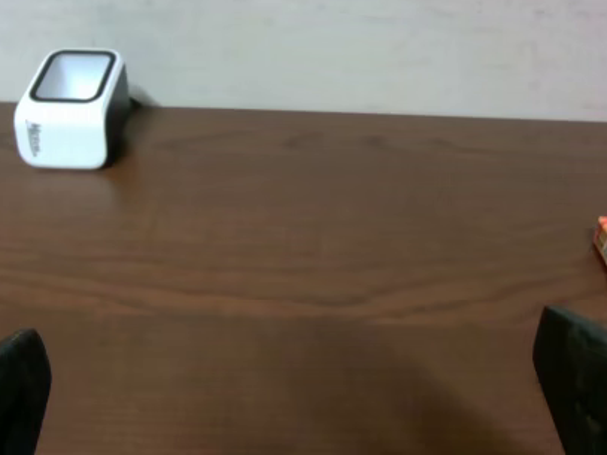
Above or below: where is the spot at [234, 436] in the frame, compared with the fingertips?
below
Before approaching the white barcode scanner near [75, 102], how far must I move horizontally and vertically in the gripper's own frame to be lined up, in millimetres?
195 mm to the left, 48 mm down
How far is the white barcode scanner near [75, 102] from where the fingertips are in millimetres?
426 mm
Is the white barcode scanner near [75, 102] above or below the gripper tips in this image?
above
